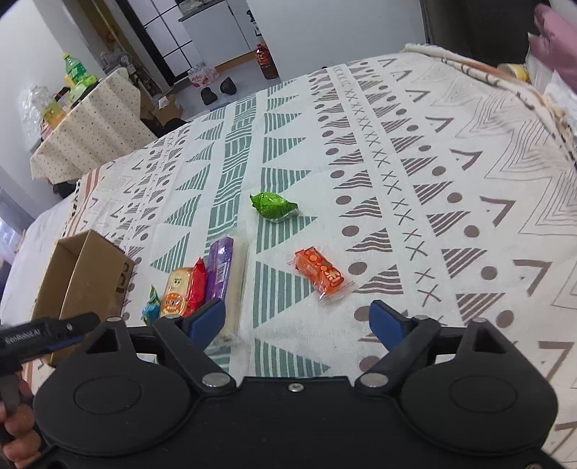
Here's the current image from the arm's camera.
Which is at less depth: the surface at 422,331 or the surface at 500,303? Answer: The surface at 422,331.
Out of the surface at 484,86 and the surface at 219,53, which is closer in? Answer: The surface at 484,86.
Tell me the distance from the viewpoint to the surface at 163,324. Answer: ~83 millimeters.
Is the surface at 463,179 out past 400 millimeters from the camera? Yes or no? Answer: No.
What's the 3D distance the surface at 500,303 to the surface at 463,179? Answer: ~151 millimeters.
Guess how far the surface at 312,278 is from the lens. Answer: ~249 millimeters.
